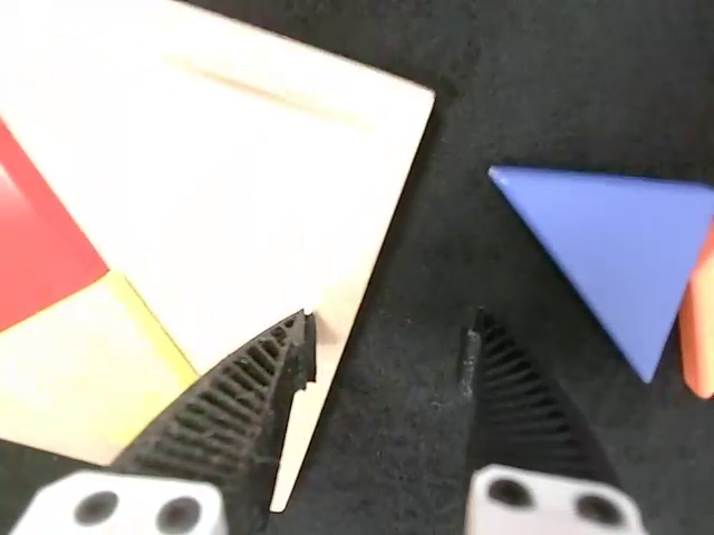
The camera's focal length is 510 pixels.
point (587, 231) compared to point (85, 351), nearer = Point (587, 231)
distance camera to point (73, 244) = 5.0in
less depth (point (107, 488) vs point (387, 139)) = Point (107, 488)
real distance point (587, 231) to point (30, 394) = 6.0in
